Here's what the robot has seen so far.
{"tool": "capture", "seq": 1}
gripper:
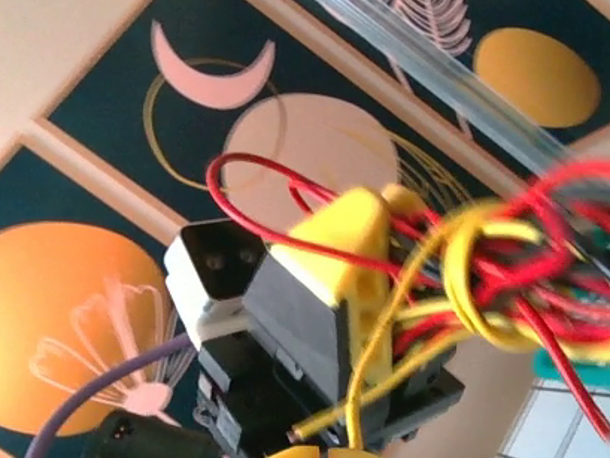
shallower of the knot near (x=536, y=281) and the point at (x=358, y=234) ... the knot near (x=536, y=281)
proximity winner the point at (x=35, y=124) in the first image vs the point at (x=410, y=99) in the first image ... the point at (x=35, y=124) in the first image
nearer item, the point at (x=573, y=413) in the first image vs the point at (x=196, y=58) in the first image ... the point at (x=573, y=413) in the first image
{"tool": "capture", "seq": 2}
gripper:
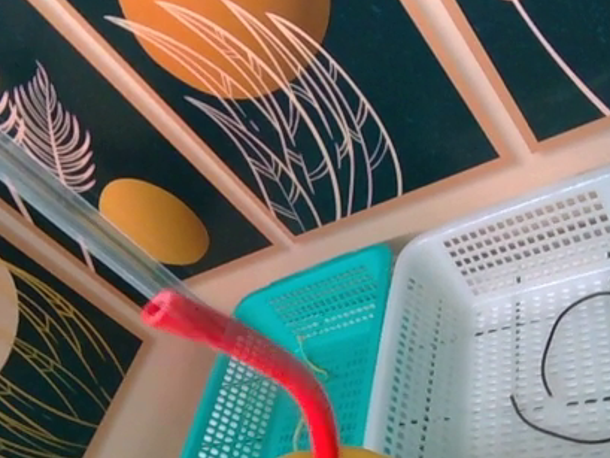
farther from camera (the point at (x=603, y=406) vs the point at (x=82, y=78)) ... the point at (x=82, y=78)
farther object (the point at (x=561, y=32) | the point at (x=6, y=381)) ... the point at (x=6, y=381)
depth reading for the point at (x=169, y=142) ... 0.768 meters
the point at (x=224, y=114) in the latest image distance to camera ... 0.710 meters
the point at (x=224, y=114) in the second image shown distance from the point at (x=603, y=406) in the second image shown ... 0.505 meters
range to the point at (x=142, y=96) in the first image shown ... 0.792 meters
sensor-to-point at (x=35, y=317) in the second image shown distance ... 0.823 meters
